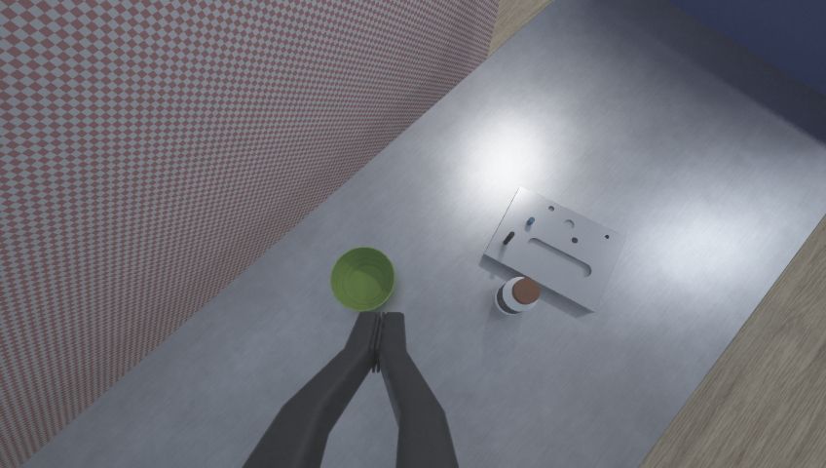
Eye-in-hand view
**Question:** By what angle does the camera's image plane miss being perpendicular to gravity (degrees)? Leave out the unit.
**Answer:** 17

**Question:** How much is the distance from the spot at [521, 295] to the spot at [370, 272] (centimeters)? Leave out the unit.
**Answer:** 21

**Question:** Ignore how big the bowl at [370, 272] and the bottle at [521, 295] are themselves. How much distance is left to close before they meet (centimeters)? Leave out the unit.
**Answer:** 14

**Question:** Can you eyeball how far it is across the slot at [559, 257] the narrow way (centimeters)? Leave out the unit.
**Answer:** 2

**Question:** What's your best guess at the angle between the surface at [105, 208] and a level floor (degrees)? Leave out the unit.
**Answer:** 90

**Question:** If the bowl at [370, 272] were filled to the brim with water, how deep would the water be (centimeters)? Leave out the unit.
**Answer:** 4

